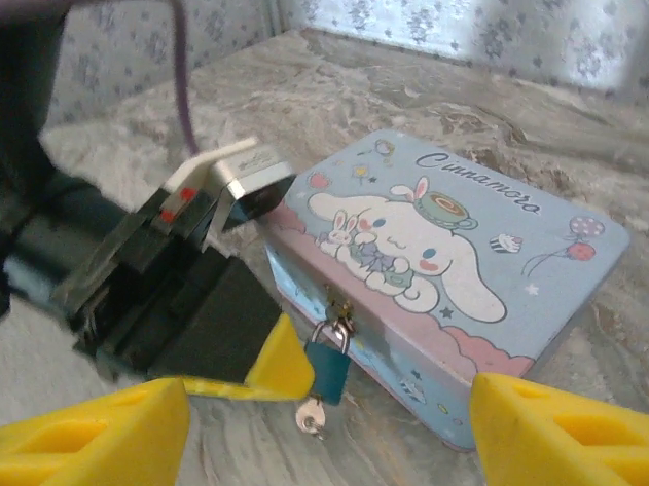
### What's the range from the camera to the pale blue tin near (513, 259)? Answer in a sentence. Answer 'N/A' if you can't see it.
The camera is 0.195 m from the pale blue tin near (513, 259).

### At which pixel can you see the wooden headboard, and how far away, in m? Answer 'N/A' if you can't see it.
N/A

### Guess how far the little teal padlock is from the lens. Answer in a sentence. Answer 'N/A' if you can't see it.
Its depth is about 0.194 m.

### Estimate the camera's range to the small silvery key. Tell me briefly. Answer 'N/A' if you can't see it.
Estimated at 0.186 m.

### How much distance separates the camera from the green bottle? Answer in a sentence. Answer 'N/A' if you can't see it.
N/A

